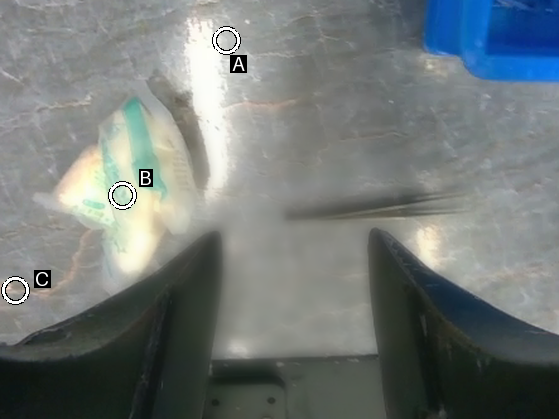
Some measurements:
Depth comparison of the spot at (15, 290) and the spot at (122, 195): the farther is the spot at (15, 290).
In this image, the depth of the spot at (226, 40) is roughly 27.9 cm.
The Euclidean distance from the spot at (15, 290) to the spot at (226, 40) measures 22.0 cm.
